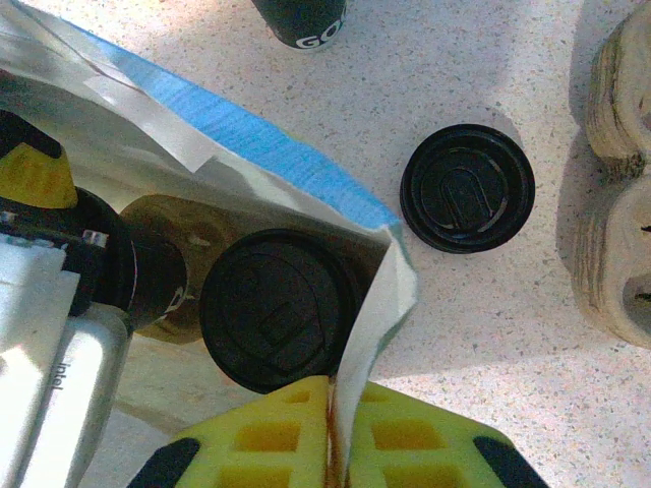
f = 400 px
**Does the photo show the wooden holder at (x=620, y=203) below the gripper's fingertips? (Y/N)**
N

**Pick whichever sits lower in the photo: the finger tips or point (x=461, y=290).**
the finger tips

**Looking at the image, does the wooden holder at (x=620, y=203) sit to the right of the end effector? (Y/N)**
Y

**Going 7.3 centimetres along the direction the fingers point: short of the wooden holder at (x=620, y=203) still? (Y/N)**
Y

